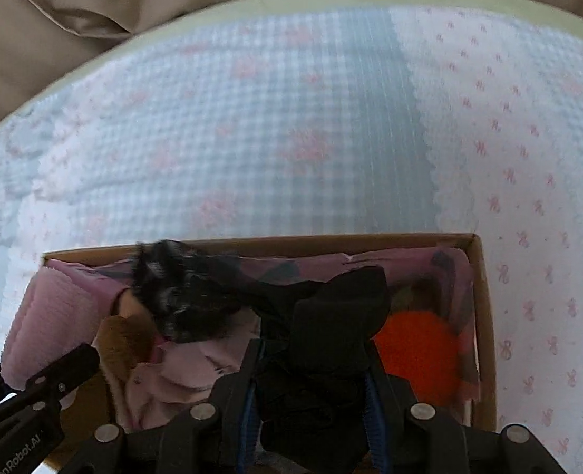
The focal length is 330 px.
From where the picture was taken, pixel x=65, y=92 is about 0.51 meters away.
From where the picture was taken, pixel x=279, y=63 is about 0.35 meters away.
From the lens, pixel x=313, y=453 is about 0.09 meters away.
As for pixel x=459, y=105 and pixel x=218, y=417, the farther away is pixel x=459, y=105.
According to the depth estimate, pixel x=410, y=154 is 0.27 meters from the camera.
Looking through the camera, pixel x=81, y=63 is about 0.56 meters away.
